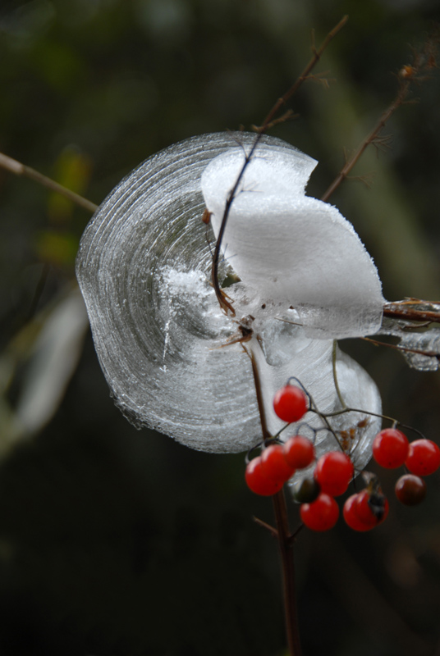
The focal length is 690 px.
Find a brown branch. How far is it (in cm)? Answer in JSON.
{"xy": [248, 158], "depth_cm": 10.7}
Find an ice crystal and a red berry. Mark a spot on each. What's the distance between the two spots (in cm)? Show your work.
Ice crystal: at (187, 312), depth: about 13.8 cm
Red berry: at (334, 472), depth: about 11.4 cm
Difference across the image: about 3.7 cm
Depth difference = 13.8 - 11.4 = 2.4 cm
Straight-line distance = sqrt(difference across the image^2 + depth difference^2) = sqrt(3.7^2 + 2.4^2) = 4.4 cm
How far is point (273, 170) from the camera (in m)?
0.127
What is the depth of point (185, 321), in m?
0.138
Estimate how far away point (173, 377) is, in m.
0.140
